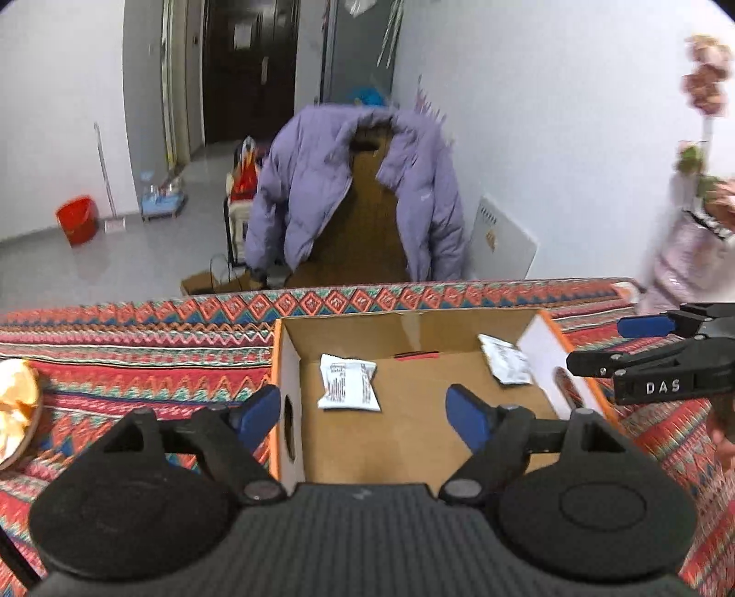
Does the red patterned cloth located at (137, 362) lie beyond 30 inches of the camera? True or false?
false
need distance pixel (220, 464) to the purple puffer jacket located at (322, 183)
38.7 inches
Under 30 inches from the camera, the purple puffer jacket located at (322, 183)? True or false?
false
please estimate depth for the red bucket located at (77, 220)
70.9 inches
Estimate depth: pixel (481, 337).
16.3 inches
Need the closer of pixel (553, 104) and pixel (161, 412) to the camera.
pixel (161, 412)
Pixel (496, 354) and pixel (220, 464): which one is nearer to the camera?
pixel (220, 464)
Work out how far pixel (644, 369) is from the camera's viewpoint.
5.5 inches
